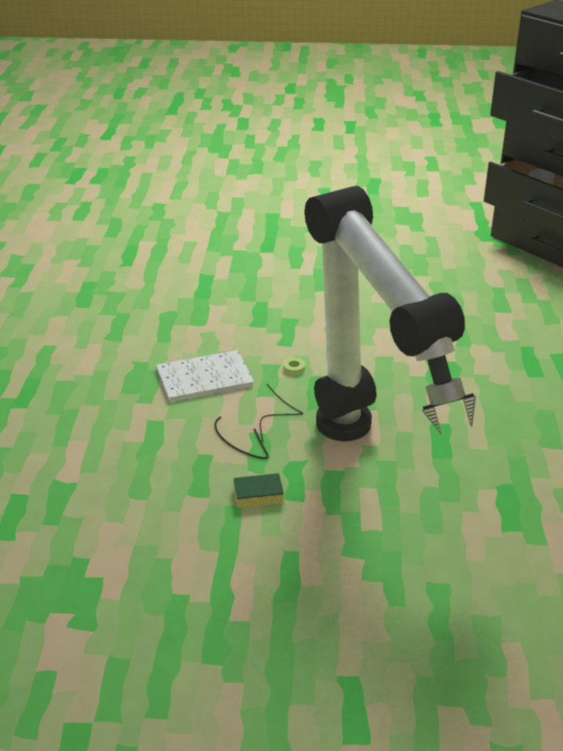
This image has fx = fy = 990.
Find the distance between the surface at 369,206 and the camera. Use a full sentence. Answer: The camera is separated from the surface at 369,206 by 2.26 metres.
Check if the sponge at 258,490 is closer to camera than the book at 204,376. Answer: Yes.
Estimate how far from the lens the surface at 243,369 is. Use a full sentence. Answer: From the lens, the surface at 243,369 is about 2.76 metres away.
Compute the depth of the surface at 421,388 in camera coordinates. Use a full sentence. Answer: The estimated depth of the surface at 421,388 from the camera is 2.72 metres.
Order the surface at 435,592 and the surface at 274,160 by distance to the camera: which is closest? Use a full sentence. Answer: The nearer to the camera, of the surface at 435,592 and the surface at 274,160, is the surface at 435,592.
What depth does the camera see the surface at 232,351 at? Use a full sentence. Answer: From the viewpoint of this photo, the surface at 232,351 is 2.83 metres away.
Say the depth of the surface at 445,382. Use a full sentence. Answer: Seen from the camera, the surface at 445,382 lies at a depth of 2.12 metres.
